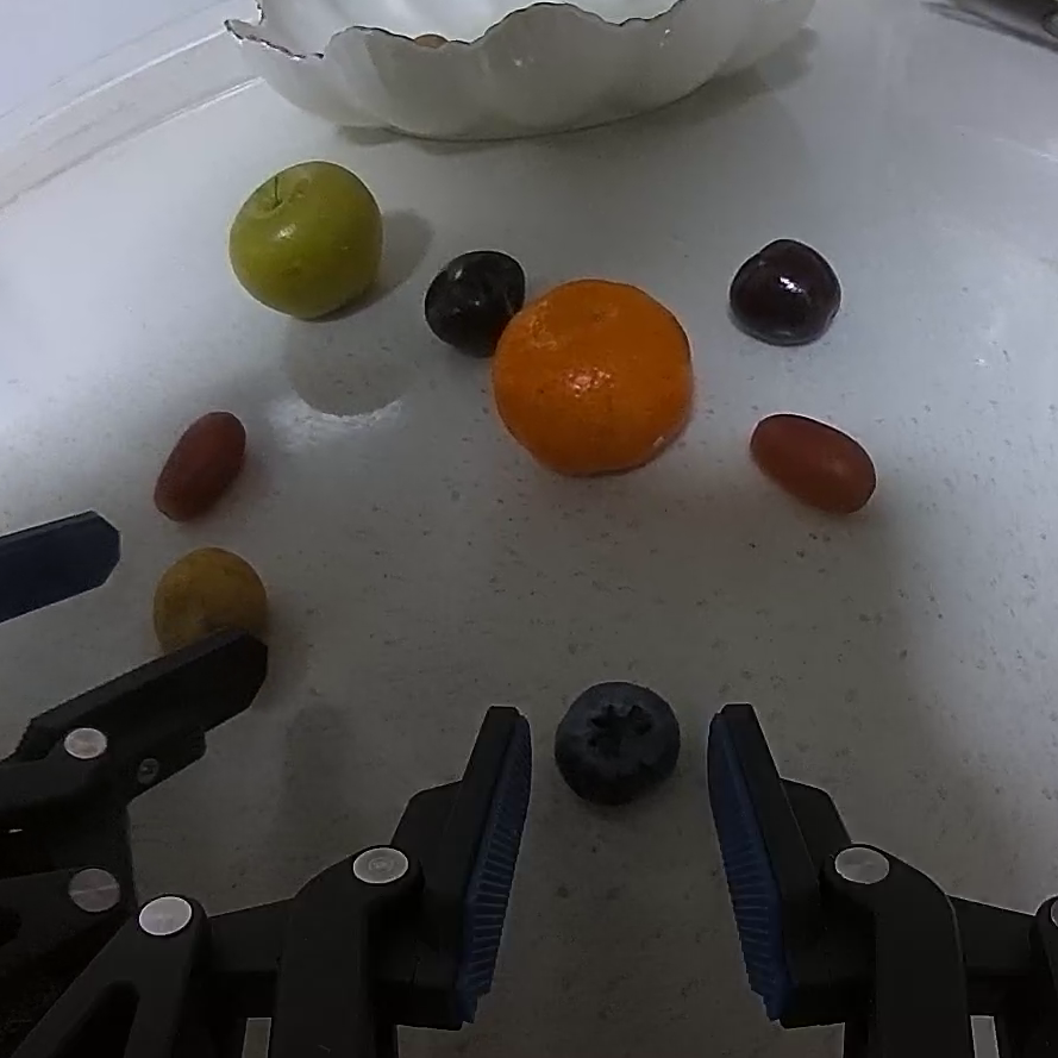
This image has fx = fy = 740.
Measured in real life, the longer item of the dark round fruit at (618, 740) and the orange fruit at (592, 375) is the orange fruit.
The depth of the white scalloped bowl at (532, 20) relative to the dark round fruit at (618, 740), from the camera's perspective: farther.
toward the blueberry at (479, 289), the camera-relative depth direction for the dark round fruit at (618, 740): farther
For the white scalloped bowl at (532, 20) versus the blueberry in the camera frame, the vertical direction is up.
Vertical direction in the photo, the white scalloped bowl at (532, 20) to the dark round fruit at (618, 740): down.
Considering only the image's vertical axis, the way the orange fruit at (592, 375) lies from the dark round fruit at (618, 740) is up.
